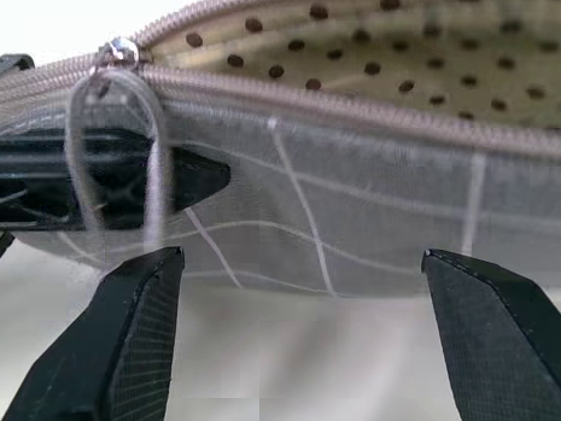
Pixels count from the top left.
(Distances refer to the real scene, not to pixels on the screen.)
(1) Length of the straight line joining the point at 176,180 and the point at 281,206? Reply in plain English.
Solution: The distance separating the point at 176,180 and the point at 281,206 is roughly 27 millimeters.
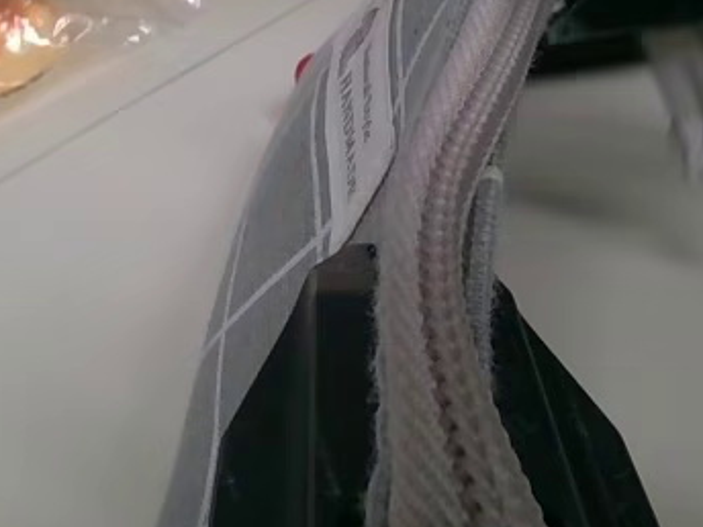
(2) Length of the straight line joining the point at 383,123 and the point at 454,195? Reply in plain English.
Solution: The distance separating the point at 383,123 and the point at 454,195 is roughly 34 millimeters.
